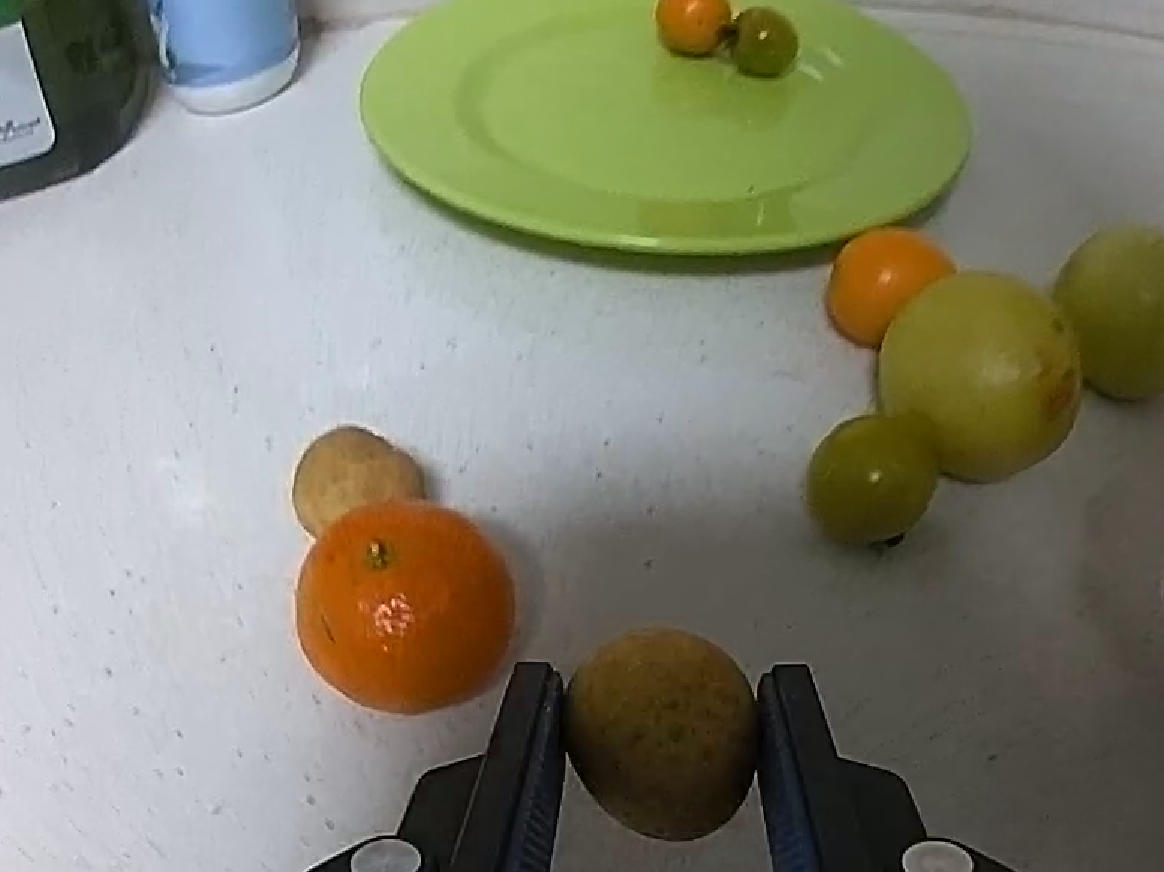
Which would the camera see as farther away: the small brown fruit or the mandarin? mandarin
What width must the gripper clear to close on the mandarin, in mm? Number only. 42
how far away is the green plate from the camera in this shot
Report lengths in mm. Number only. 300
